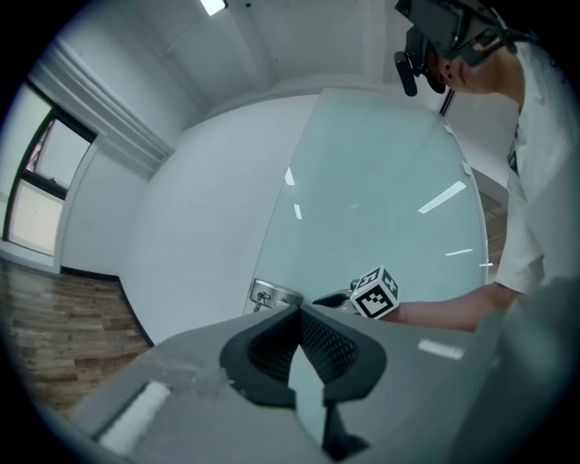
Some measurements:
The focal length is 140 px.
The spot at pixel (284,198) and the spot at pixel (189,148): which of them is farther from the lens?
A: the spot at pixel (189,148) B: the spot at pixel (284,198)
A
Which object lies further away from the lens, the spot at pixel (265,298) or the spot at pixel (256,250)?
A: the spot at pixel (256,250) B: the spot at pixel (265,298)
A
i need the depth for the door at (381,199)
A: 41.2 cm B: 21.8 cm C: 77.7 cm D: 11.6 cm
A
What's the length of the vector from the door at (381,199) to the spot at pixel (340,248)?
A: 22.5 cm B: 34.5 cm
A
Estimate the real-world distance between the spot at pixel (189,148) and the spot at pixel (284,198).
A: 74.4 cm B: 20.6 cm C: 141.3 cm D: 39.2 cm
C
